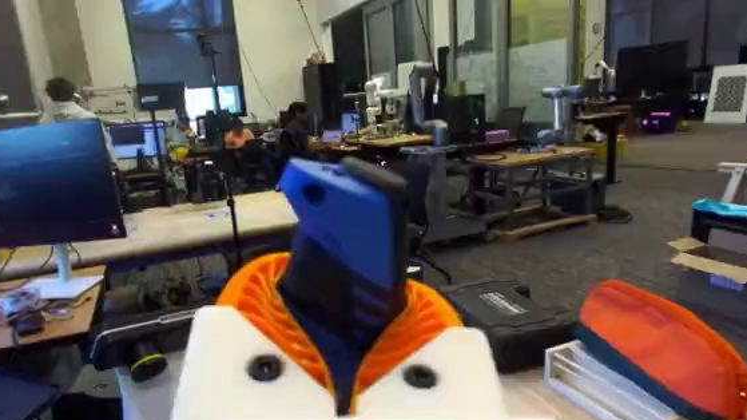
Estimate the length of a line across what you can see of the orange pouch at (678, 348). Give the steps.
True size ≈ 10.3 cm
Opposite edges: (649, 393), (699, 318)
Apparent size = √((699 − 649)² + (393 − 318)²) = 90 px
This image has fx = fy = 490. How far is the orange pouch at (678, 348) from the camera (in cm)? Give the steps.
Depth = focal length × true size ÷ apparent size = 490 × 10.3 ÷ 90 = 56.1 cm
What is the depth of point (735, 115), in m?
5.411
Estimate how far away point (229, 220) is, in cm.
197.1
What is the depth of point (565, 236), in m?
4.135
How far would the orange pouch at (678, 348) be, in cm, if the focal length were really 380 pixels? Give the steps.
Depth = focal length × true size ÷ apparent size = 380 × 10.3 ÷ 90 = 43.5 cm
